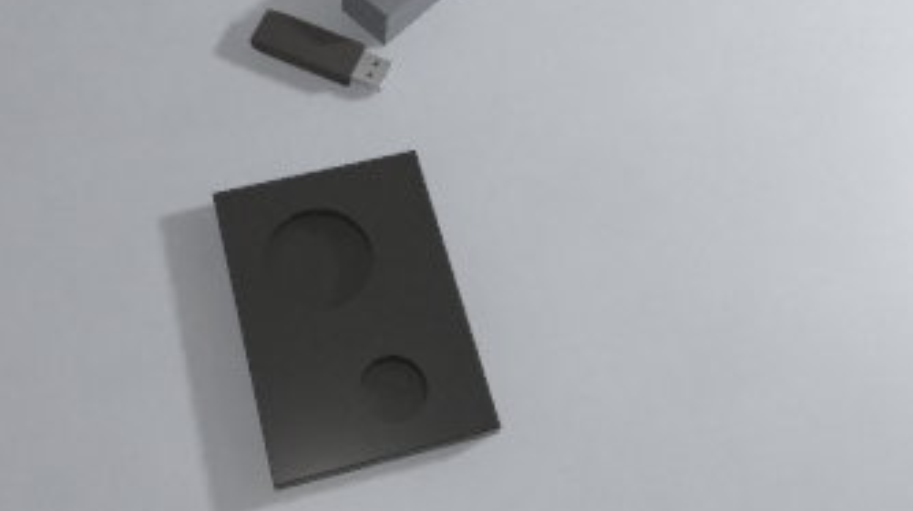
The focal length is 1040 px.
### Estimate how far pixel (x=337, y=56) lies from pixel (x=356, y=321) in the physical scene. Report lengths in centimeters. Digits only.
10.1

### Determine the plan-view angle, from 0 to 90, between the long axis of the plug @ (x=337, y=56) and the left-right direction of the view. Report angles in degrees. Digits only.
22

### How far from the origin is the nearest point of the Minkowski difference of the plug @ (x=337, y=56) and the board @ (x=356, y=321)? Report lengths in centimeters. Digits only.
2.9

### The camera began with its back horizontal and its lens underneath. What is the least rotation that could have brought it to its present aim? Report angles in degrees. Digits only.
22

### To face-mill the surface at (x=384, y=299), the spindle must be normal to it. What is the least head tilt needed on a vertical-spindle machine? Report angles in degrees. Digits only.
0

